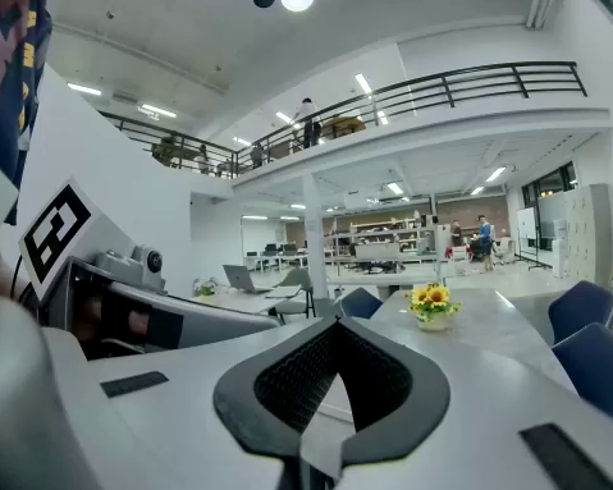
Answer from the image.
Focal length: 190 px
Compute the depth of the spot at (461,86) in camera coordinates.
1.803 m
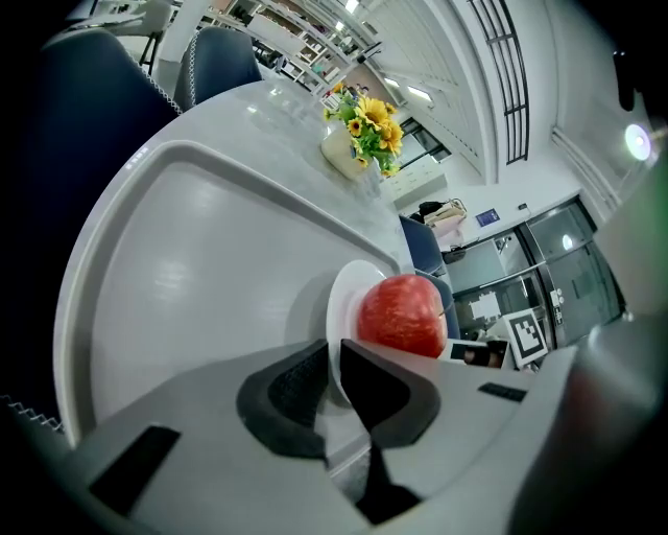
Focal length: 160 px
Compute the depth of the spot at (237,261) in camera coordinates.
0.110 m
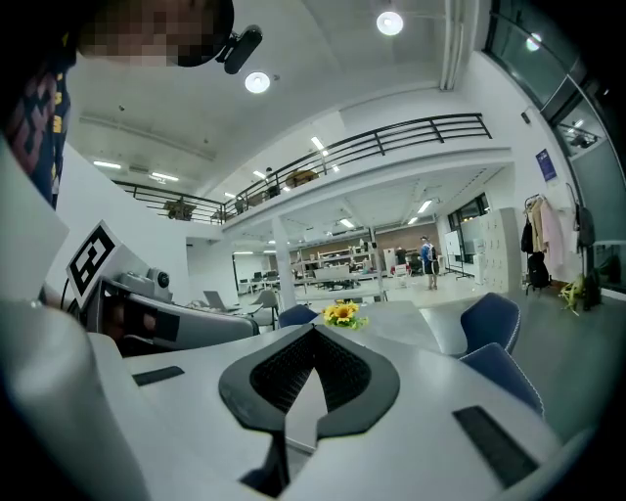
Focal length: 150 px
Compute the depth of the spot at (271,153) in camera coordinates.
3.870 m
